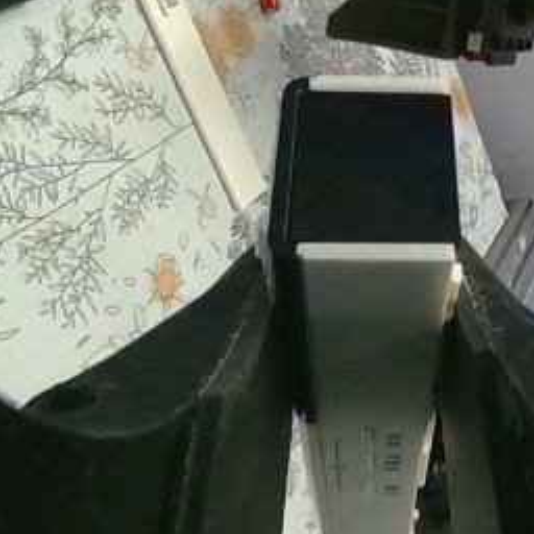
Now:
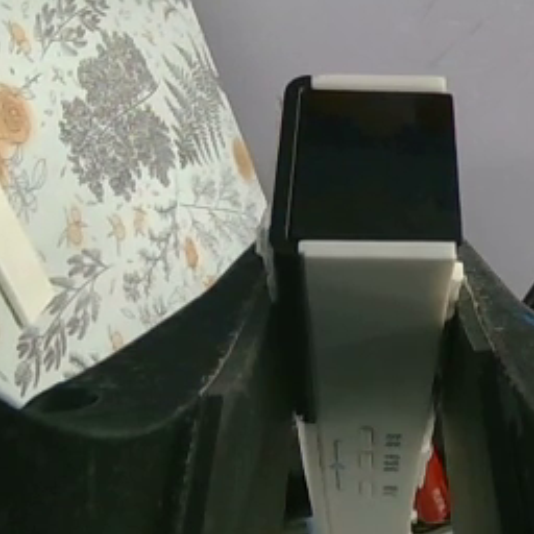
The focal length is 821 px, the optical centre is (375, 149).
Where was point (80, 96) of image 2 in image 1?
[300, 23]
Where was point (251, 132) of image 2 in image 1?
[468, 74]
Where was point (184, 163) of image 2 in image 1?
hidden
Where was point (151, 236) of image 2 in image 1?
hidden
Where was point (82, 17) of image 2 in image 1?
out of view
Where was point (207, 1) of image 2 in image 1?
out of view
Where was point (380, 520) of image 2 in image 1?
moved
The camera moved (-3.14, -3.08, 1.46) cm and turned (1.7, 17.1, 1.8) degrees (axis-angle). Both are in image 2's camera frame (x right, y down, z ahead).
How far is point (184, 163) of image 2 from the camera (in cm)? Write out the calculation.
In image 1: hidden, so can't triangulate
Estimated depth: about 58.3 cm
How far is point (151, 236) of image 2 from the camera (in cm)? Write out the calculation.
In image 1: hidden, so can't triangulate
Estimated depth: about 49.9 cm
